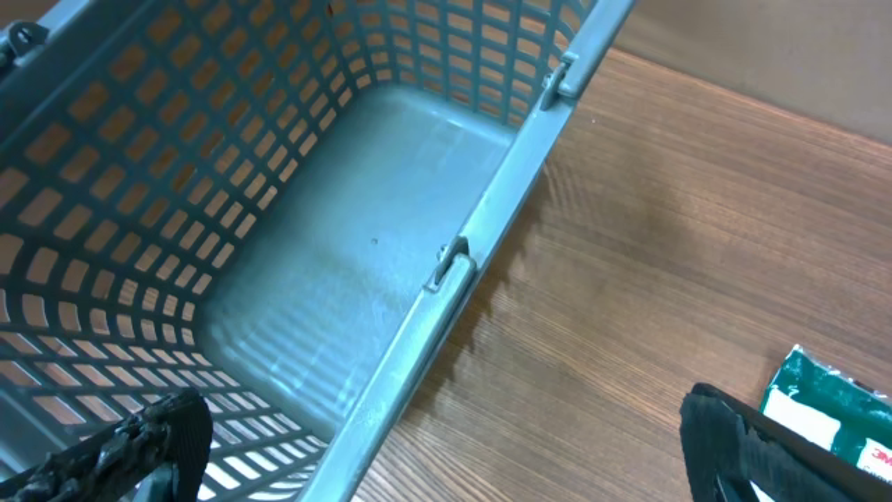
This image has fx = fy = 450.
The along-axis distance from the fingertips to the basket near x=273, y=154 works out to 0.37 m.
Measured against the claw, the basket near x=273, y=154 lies left.
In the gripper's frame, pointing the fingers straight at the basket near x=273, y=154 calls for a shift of 0.17 m left and 0.04 m down.
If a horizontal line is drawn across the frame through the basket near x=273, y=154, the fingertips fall below it.
